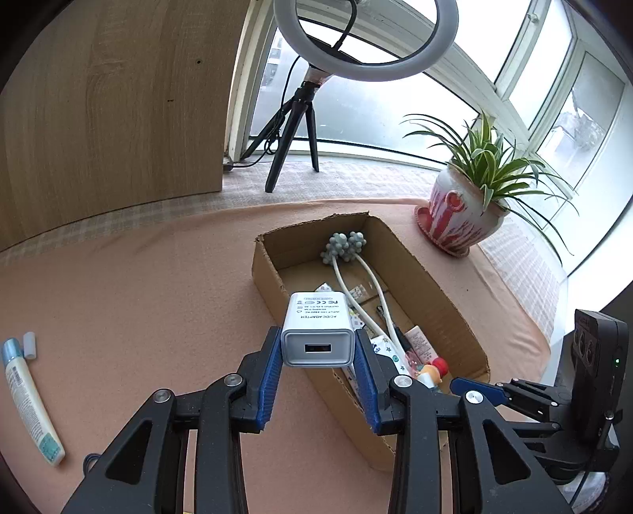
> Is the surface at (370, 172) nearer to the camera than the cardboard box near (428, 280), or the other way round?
cardboard box near (428, 280)
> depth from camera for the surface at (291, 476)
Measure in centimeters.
15.1
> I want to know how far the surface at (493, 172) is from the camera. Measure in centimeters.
28.0
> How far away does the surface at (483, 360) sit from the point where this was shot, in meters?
0.218
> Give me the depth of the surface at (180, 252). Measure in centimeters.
25.8
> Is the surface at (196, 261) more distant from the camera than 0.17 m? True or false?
True.
